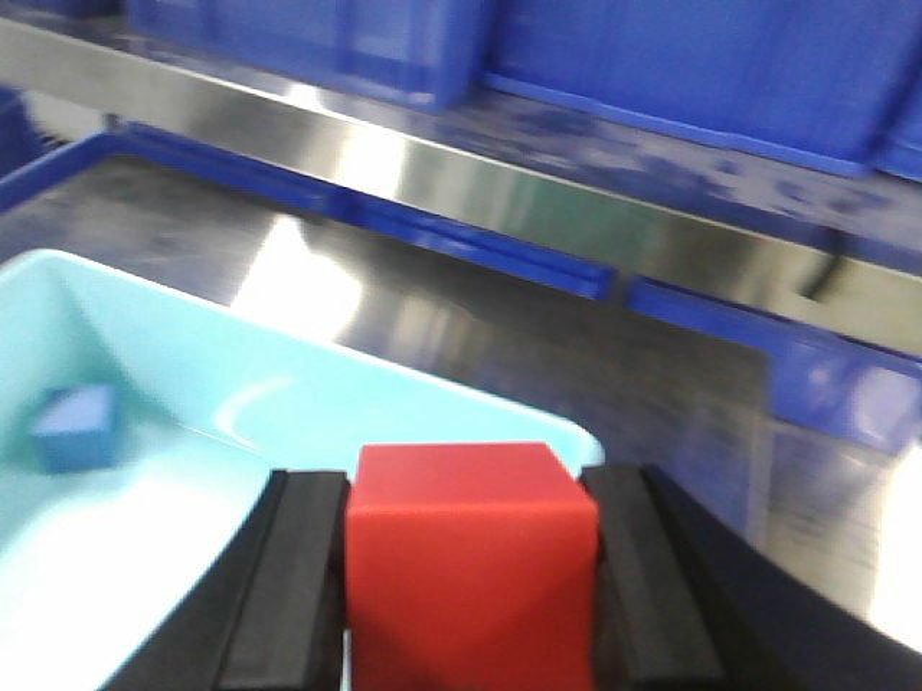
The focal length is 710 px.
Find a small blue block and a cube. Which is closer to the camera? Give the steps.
Small blue block: at (75, 431), depth ≈ 39.0 cm
Cube: at (471, 539), depth ≈ 9.7 cm
Compare the depths: 9.7 < 39.0
Answer: cube
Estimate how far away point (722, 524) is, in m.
0.10
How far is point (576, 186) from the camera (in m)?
0.53
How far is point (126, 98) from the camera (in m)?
0.62
